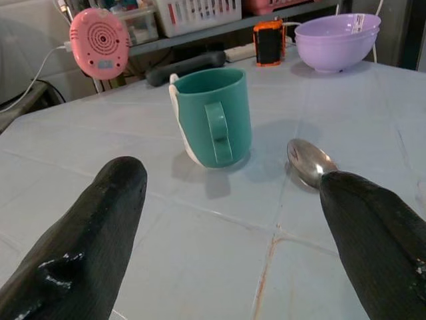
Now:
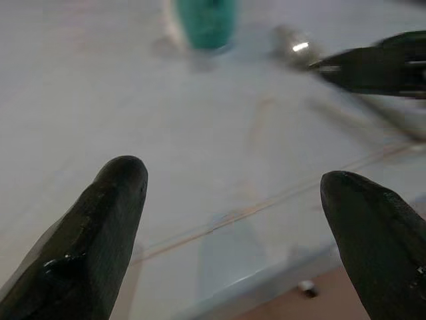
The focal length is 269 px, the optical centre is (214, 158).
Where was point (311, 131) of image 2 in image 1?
[323, 291]
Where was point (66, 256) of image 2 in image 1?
on the gripper
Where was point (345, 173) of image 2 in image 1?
on the gripper
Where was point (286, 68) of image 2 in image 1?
[303, 189]
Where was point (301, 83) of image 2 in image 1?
[318, 212]
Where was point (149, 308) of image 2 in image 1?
out of view
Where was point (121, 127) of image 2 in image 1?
[131, 282]
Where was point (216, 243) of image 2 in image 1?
out of view
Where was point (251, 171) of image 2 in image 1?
out of view
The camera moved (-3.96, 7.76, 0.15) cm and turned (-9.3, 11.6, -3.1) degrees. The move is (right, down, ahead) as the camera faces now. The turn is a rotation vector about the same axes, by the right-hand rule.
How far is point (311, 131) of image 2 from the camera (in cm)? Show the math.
In image 1: (323, 291)
Lens distortion: small
Corrected for the turn = (323, 291) rotated by (9.3, -11.6, 3.1) degrees = (254, 238)
Shift in y = 238 - 131 = 107 px
Pixels from centre = 238 - 158 = 80 px
Depth = (focal length * move down - pixels from centre * move ahead) / shift = (269 * 7.76 - 80 * 0.15) / 107 = (2087.44 - 12) / 107 = 2075.44 / 107 = 19.4 cm
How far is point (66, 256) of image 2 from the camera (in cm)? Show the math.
In image 1: it moves with the camera, so can't triangulate
Estimated depth: about 5.6 cm
